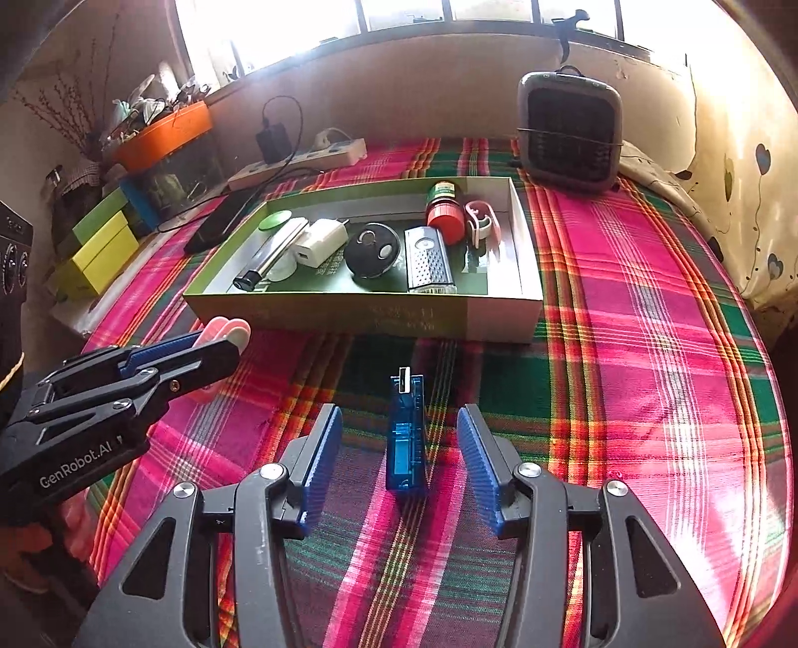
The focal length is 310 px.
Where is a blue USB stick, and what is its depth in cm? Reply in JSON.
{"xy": [407, 434], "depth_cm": 12.1}
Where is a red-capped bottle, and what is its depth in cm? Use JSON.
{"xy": [444, 212], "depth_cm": 20.6}
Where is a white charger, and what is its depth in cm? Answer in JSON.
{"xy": [319, 242], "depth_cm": 22.6}
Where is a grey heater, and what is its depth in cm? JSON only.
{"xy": [571, 129], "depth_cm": 22.5}
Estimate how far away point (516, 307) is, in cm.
14.2
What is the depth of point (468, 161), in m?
0.354
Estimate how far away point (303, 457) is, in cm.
8.3
